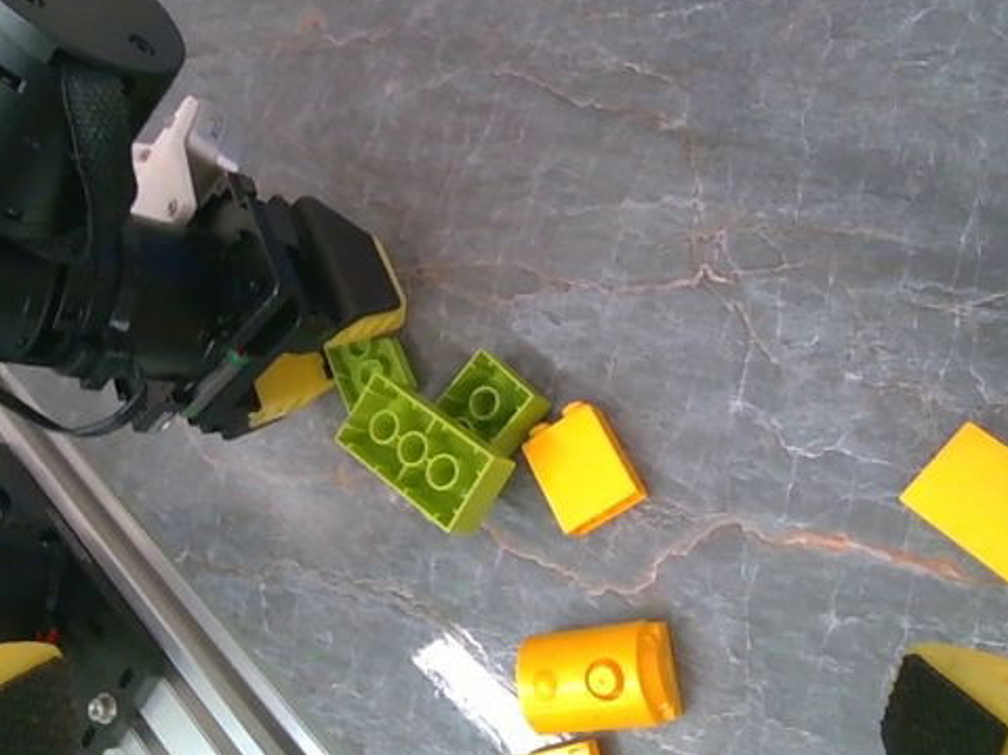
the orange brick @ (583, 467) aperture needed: 3.4 centimetres
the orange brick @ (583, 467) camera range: 30.2 centimetres
